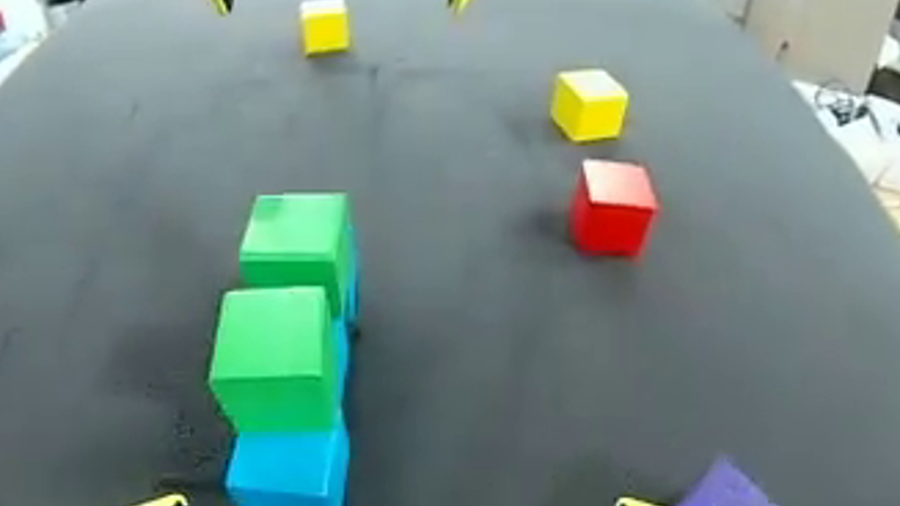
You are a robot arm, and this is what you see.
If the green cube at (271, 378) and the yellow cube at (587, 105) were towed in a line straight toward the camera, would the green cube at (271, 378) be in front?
Yes.

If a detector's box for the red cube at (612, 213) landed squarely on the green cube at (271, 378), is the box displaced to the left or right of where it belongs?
Left.

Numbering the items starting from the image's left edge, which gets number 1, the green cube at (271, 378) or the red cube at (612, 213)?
The green cube.

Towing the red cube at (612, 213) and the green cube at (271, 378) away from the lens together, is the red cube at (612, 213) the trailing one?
No.

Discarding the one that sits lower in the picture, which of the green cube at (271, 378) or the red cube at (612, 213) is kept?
The red cube.

